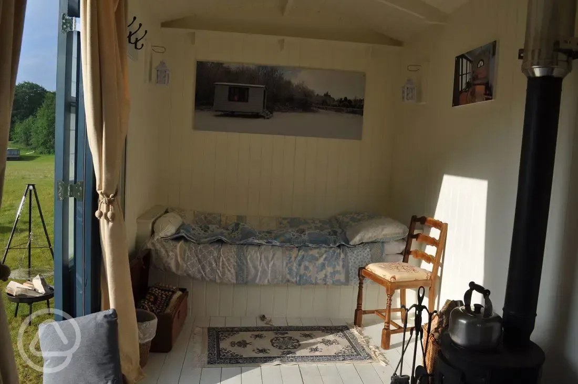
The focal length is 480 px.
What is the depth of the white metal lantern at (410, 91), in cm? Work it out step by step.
Edge pixels: (409, 78), (409, 101)
Real span ≈ 20.4 cm
Span in pixels = 101 - 78 = 23 px
Depth = focal length * real span / span in pixels = 480 * 20.4 / 23 = 425.7 cm
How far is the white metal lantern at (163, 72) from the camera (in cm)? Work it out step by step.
Edge pixels: (162, 60), (163, 84)
Real span ≈ 20.1 cm
Span in pixels = sqrt((163 - 162)^2 + (84 - 60)^2) = 24 px
Depth = focal length * real span / span in pixels = 480 * 20.1 / 24 = 402.0 cm
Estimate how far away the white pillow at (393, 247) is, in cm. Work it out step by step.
Edge pixels: (384, 249), (405, 245)
Real span ≈ 18.0 cm
Span in pixels = sqrt((405 - 384)^2 + (249 - 245)^2) = 21 px
Depth = focal length * real span / span in pixels = 480 * 18.0 / 21 = 411.4 cm
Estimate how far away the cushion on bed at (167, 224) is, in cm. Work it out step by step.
Edge pixels: (153, 224), (182, 224)
Real span ≈ 22.4 cm
Span in pixels = 182 - 153 = 29 px
Depth = focal length * real span / span in pixels = 480 * 22.4 / 29 = 370.8 cm
